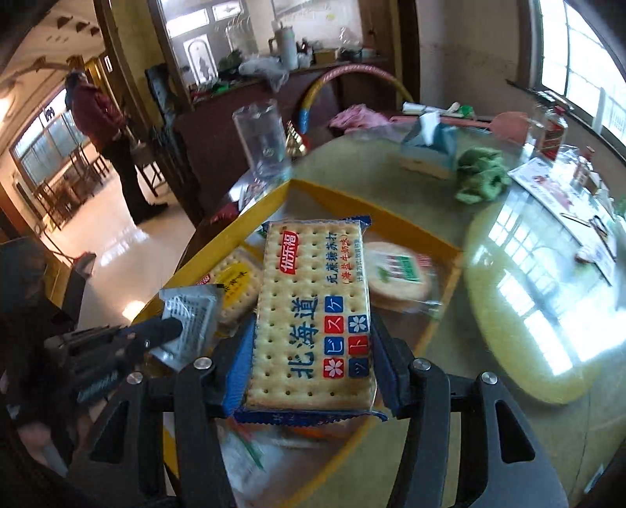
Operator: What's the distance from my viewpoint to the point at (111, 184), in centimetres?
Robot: The point at (111, 184) sits about 270.7cm away.
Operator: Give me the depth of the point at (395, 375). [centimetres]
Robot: I'd estimate 7.1cm.
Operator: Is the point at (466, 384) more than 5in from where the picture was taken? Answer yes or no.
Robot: No.
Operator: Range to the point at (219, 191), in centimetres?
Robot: Roughly 121.5cm from the viewpoint.
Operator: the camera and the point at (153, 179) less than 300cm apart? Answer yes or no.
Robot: Yes.
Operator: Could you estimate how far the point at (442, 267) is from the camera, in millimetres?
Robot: That's 214mm.
